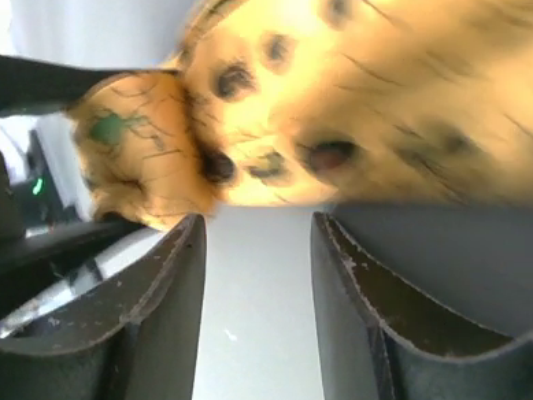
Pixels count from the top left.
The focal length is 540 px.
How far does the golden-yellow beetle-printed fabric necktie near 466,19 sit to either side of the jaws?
38 mm to the right
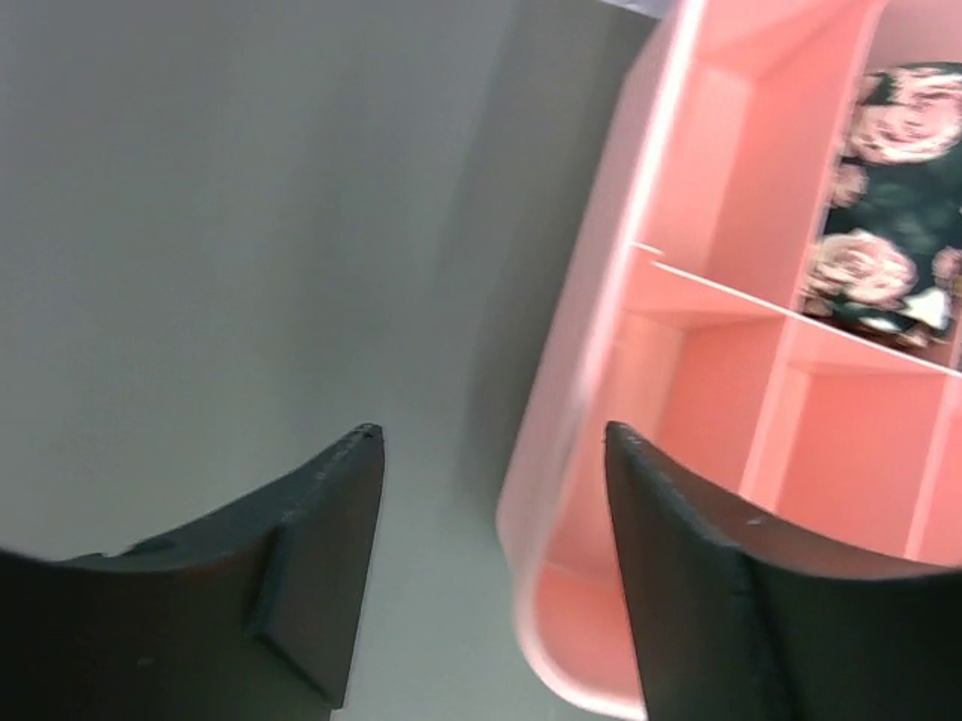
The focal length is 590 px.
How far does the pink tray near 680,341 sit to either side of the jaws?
76 mm to the right
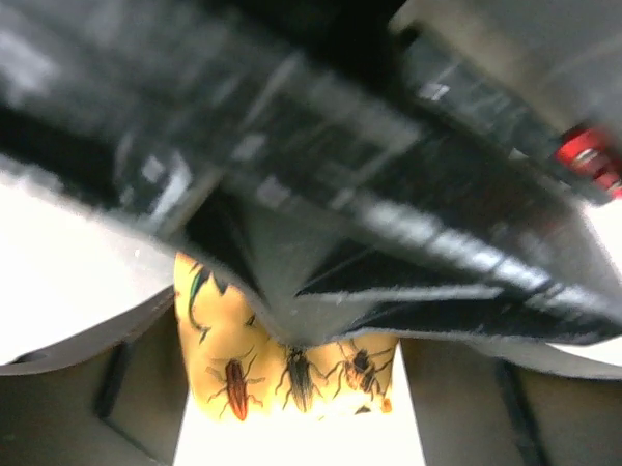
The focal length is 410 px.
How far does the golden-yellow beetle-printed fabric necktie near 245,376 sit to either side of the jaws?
15 mm to the left
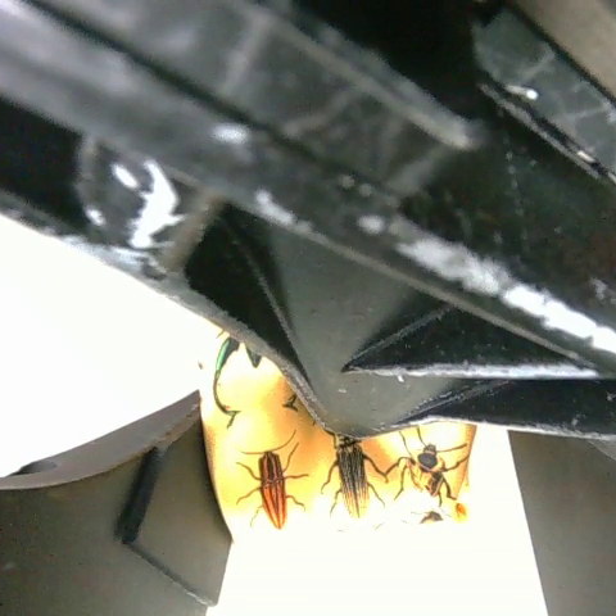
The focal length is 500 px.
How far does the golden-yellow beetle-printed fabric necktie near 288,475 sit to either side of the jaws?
21 mm to the left
